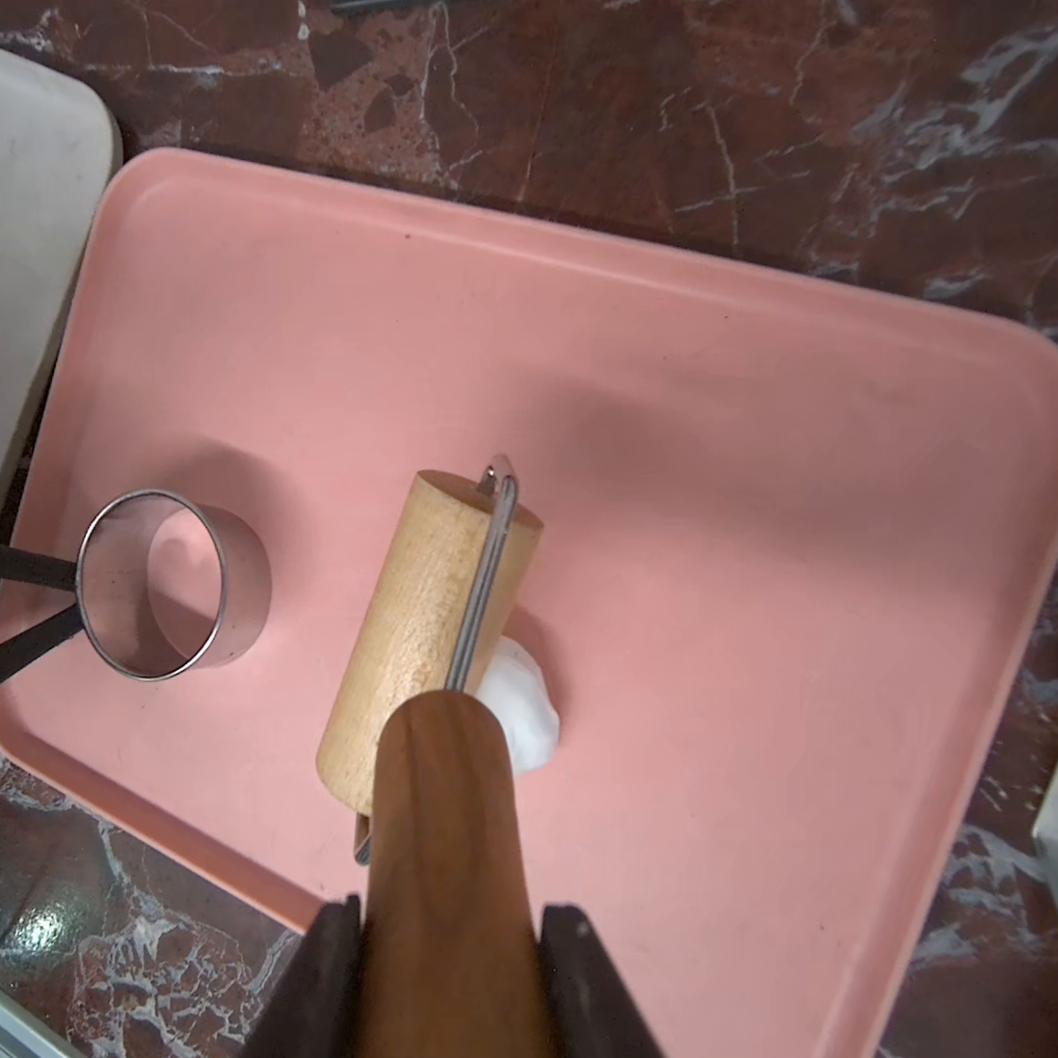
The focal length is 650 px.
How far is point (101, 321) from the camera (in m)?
0.301
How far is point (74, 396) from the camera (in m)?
0.301
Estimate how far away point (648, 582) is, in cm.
23.3
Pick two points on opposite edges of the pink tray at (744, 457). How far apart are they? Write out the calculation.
Physical size ≈ 38.0 cm
Edge pixels: (45, 424), (980, 769)
Apparent size = √((980 − 45)² + (769 − 424)²) = 997 px
